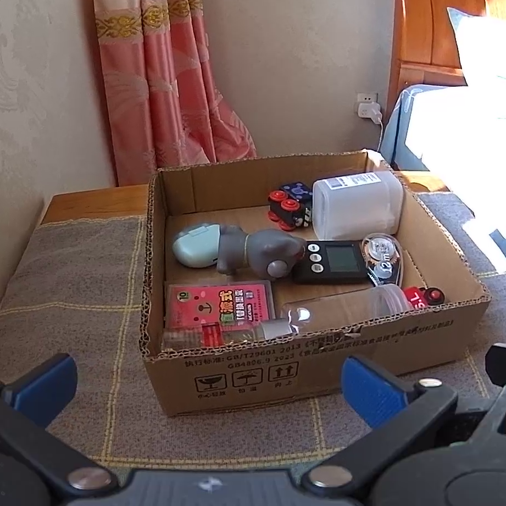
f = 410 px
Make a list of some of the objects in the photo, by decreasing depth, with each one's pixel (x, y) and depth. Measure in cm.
- white plug adapter: [371, 110]; 143.3 cm
- red black toy: [290, 205]; 41.5 cm
- white plastic container: [352, 207]; 37.5 cm
- black digital device: [322, 262]; 36.6 cm
- gray elephant toy: [271, 254]; 33.2 cm
- red black toy: [423, 298]; 30.0 cm
- cardboard box: [284, 368]; 26.2 cm

